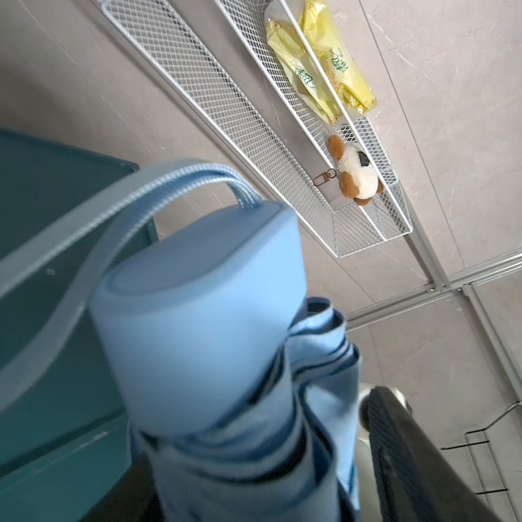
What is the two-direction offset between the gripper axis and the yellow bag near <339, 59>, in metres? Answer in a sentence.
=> Go 0.049m right and 0.097m up.
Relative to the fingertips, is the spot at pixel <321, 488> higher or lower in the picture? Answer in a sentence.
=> In the picture, the spot at pixel <321, 488> appears lower than the fingertips.
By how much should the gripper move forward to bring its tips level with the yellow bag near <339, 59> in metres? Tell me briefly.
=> Around 0.274m to go.
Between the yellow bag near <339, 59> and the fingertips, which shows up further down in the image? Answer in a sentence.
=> In the image, the fingertips appear further down.
